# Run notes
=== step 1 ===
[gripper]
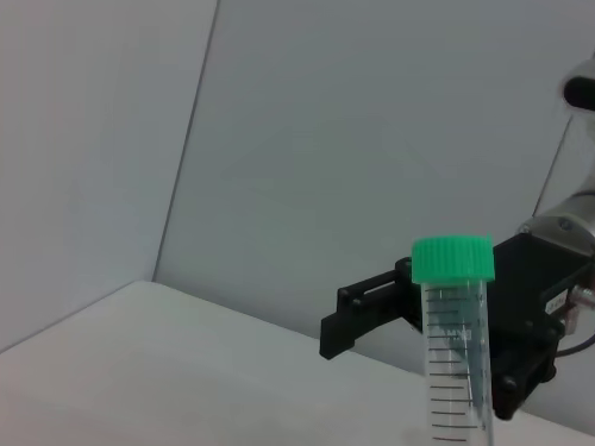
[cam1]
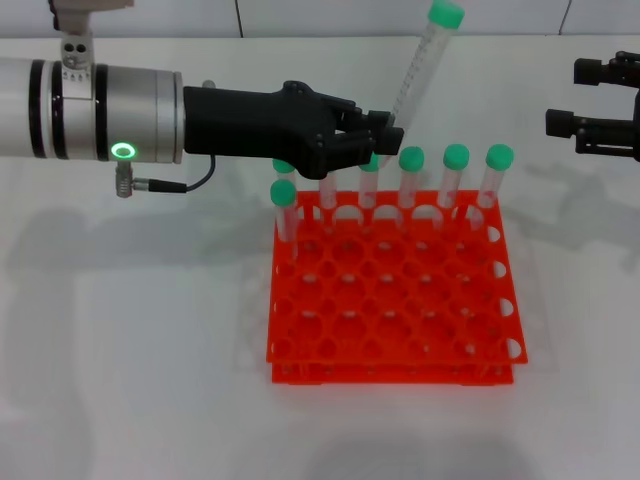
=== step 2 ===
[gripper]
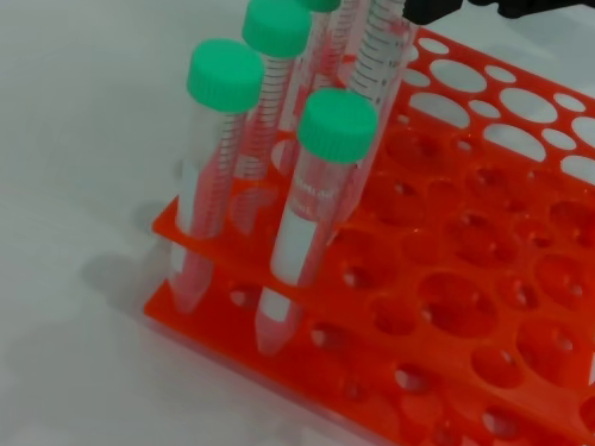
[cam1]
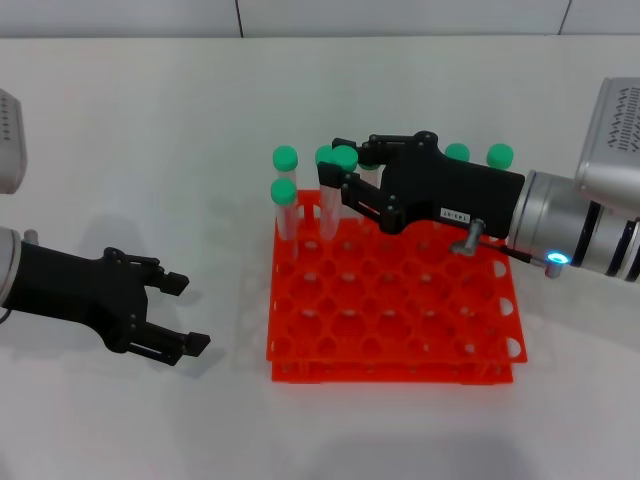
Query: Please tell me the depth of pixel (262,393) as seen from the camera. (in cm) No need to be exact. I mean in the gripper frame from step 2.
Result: roughly 25 cm
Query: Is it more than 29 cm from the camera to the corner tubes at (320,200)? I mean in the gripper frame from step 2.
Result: no
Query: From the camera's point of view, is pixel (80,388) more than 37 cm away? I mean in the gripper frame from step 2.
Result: no
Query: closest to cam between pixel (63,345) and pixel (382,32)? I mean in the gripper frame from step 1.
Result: pixel (63,345)
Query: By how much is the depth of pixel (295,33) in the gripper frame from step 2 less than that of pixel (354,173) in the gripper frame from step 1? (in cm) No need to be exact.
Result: 56 cm
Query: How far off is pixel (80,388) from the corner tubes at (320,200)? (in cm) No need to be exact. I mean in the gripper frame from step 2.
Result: roughly 11 cm
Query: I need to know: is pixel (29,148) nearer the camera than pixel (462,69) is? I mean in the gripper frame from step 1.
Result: yes
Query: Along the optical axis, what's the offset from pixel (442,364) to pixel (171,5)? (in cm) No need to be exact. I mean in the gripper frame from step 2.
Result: roughly 20 cm
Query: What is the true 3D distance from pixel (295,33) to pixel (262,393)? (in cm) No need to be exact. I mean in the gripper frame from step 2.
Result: roughly 12 cm
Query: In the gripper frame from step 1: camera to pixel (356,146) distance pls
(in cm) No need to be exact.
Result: roughly 77 cm
